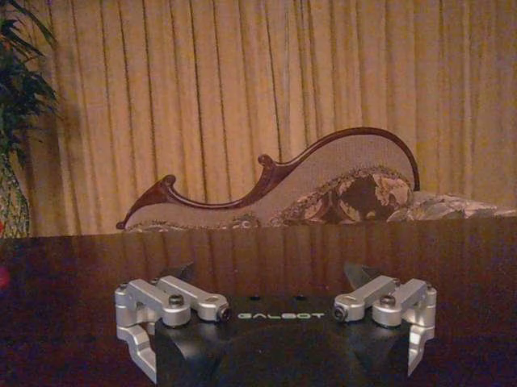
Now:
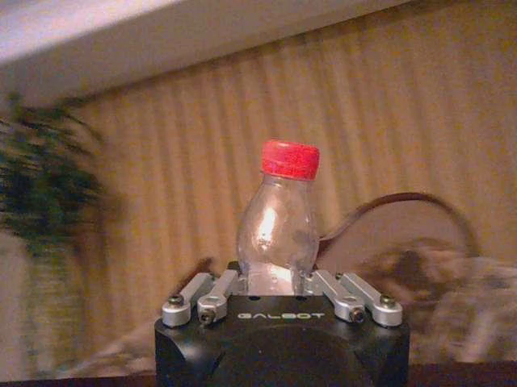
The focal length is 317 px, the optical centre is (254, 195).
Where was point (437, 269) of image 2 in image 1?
[387, 194]
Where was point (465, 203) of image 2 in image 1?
[416, 148]
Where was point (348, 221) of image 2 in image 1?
[309, 150]
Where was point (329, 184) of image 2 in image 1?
[295, 117]
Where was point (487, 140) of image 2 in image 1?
[445, 91]
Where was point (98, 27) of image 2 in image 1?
out of view
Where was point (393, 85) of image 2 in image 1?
[369, 23]
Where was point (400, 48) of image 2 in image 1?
out of view
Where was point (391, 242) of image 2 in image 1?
[347, 170]
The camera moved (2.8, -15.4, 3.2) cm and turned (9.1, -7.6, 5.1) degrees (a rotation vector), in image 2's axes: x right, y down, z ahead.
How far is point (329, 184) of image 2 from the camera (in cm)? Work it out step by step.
In image 1: (295, 117)
Lens distortion: small
With the camera's turn undone = (295, 117) rotated by (-9.1, 7.6, -5.1) degrees = (332, 162)
Parallax in y = 162 - 184 = -22 px
Pixels from centre = 162 - 195 = -33 px
Depth = (focal length × move down - pixels from centre × move ahead) / parallax = (317 × (-15.4) - (-33) × 3.2) / (-22) = (-4881.8 - (-105.6)) / (-22) = -4776.2 / (-22) = 217.1 cm
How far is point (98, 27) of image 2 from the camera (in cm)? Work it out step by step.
In image 1: out of view, so can't triangulate
Depth by eye ≈ 175.5 cm
